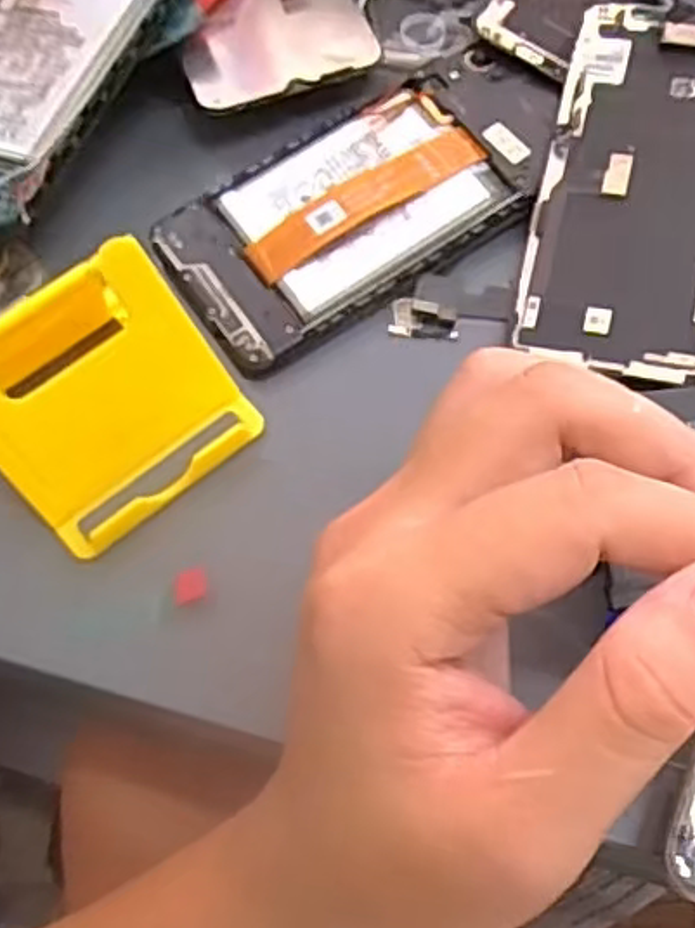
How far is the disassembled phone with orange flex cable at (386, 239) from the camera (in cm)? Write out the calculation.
Opposite edges: (193, 309), (556, 87)
Actual span ≈ 14.7 cm
Apparent span = √((556 - 193)² + (309 - 87)²) = 426 px
Focal length ≈ 970 px
Depth = focal length × actual span / apparent span = 970 × 14.7 / 426 = 33.5 cm
